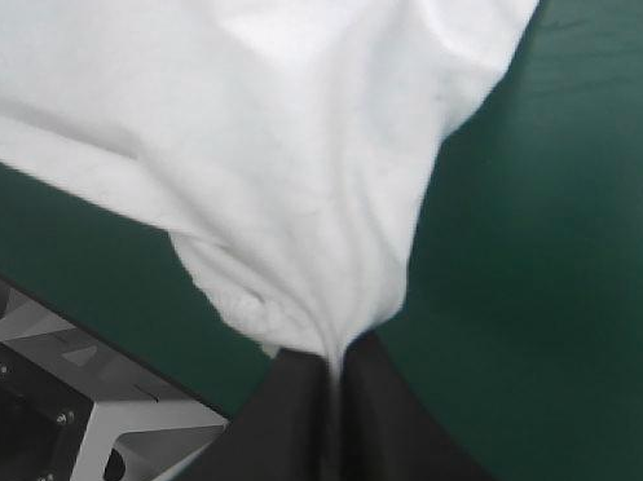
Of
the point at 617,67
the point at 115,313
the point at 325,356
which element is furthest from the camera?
the point at 115,313

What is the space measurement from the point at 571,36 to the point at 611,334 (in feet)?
0.27

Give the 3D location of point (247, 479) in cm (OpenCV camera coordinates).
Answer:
(-0.8, 2.7, 7.4)

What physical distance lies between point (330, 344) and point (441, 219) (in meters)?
0.09

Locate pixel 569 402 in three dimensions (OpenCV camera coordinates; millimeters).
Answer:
(71, 46, 186)

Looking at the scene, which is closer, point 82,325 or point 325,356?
point 325,356

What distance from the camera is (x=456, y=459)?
7.9cm

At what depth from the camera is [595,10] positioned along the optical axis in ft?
0.54

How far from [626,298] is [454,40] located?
0.276 feet

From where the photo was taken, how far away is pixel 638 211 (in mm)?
171

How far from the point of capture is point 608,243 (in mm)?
175

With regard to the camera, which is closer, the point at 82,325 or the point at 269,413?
the point at 269,413

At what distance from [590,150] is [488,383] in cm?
7.4

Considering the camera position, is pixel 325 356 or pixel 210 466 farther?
pixel 325 356

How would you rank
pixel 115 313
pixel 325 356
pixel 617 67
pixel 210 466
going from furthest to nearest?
pixel 115 313 → pixel 617 67 → pixel 325 356 → pixel 210 466

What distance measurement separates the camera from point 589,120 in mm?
171

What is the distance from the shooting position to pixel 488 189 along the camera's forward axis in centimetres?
18.5

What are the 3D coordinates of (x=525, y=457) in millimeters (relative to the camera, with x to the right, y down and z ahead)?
(60, 64, 194)

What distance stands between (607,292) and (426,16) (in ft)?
0.30

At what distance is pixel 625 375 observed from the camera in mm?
180

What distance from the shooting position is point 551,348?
0.610 feet

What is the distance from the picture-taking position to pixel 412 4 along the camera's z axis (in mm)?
166

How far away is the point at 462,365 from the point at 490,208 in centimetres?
4.9
